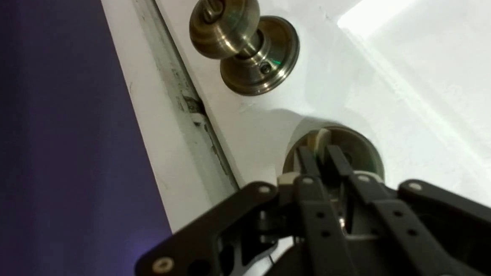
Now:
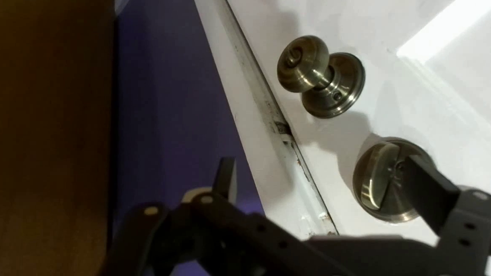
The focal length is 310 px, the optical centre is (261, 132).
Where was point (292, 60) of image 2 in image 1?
[210, 12]
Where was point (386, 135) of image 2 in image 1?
[324, 120]
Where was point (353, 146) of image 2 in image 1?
[283, 132]
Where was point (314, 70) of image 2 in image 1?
[238, 31]
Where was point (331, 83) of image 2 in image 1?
[259, 52]
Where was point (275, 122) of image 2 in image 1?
[185, 97]
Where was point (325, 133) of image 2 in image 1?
[249, 114]
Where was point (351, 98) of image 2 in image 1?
[281, 73]
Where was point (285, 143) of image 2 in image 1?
[196, 124]
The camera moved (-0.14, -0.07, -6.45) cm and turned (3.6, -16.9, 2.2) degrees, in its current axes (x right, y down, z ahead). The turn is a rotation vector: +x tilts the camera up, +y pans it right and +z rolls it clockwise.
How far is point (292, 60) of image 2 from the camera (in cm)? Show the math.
Same point in image 1: (210, 12)
Lens distortion: small
Without the rotation = (210, 12) rotated by (-3.6, 16.9, -2.2) degrees = (298, 35)
Shift in y = 35 − 60 = -25 px
Pixels from centre = 35 − 132 = -97 px
Depth = (focal length × move down − pixels from centre × move ahead) / shift = (310 × (-0.07) − (-97) × (-6.45)) / (-25) = (-21.7 − 625.65) / (-25) = -647.35 / (-25) = 25.9 cm
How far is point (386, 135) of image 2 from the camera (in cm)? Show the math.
Same point in image 1: (324, 120)
Lens distortion: small
Without the rotation = (324, 120) rotated by (-3.6, 16.9, -2.2) degrees = (428, 135)
Shift in x = 428 − 386 = 42 px
Pixels from centre = 428 − 261 = 167 px
Depth = (focal length × move right − pixels from centre × move ahead) / shift = (310 × (-0.14) − 167 × (-6.45)) / 42 = (-43.4 − (-1077.15)) / 42 = 1033.75 / 42 = 24.6 cm
